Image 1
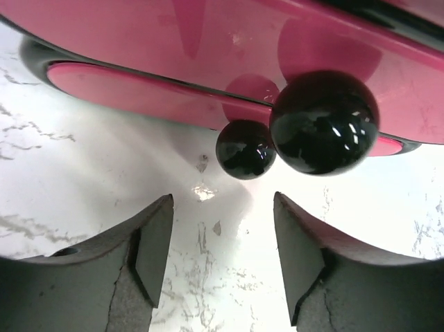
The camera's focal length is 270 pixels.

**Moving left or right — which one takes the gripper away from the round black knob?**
left

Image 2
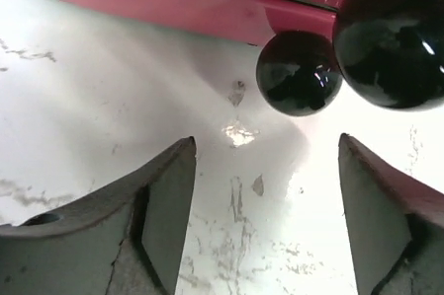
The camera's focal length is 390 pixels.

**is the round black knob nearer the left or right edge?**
right

